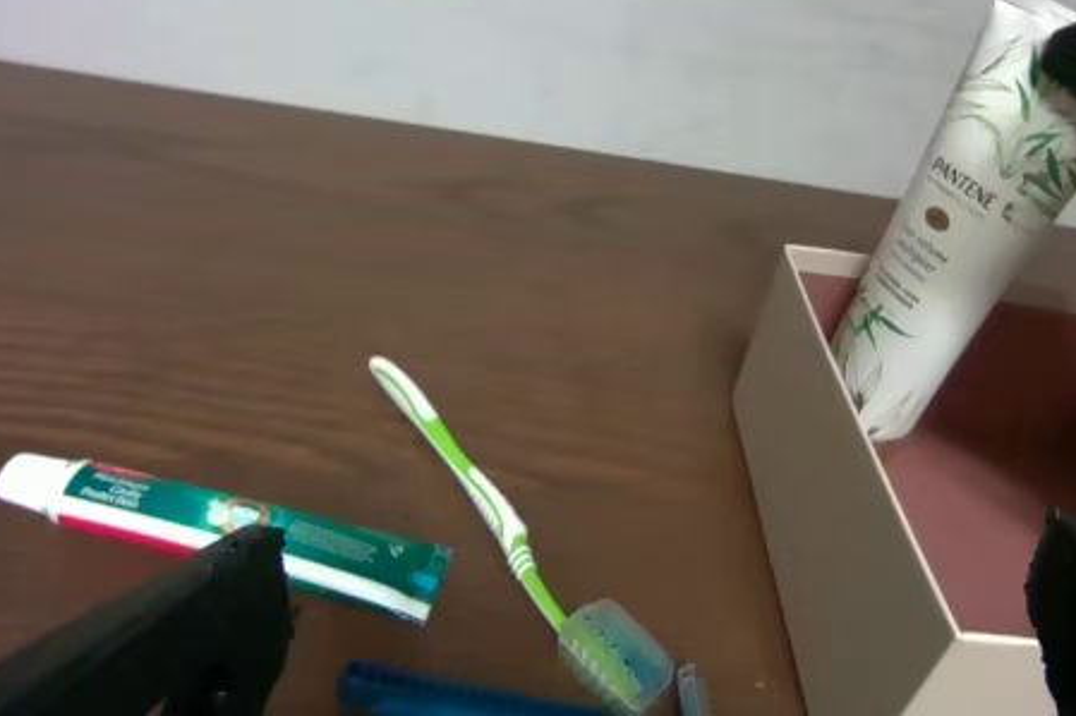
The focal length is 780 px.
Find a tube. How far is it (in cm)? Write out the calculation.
Pixel: (360, 563)
Endpoints: (2, 467), (436, 587)
Span in pixels = √((436 - 2)² + (587 - 467)²) = 450 px
Real span ≈ 14.7 cm
Distance = focal length × real span / span in pixels = 780 × 14.7 / 450 = 25.5 cm
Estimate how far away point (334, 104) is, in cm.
57.5
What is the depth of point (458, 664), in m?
0.250
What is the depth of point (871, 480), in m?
0.238
